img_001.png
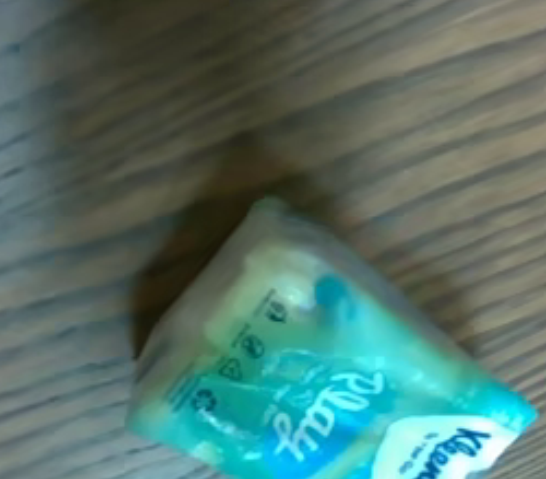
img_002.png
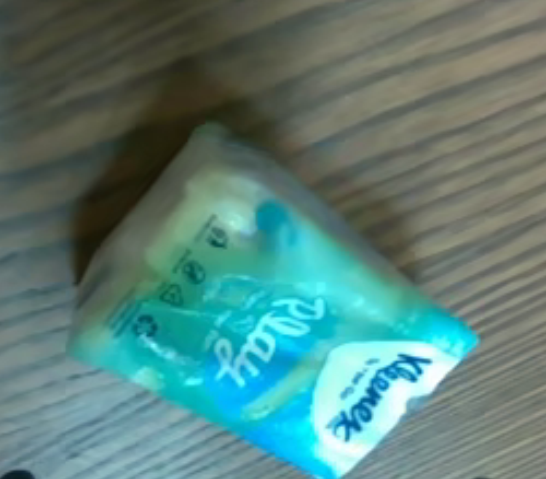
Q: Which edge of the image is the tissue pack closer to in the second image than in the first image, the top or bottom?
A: top
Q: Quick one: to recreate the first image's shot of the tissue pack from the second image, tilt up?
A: yes
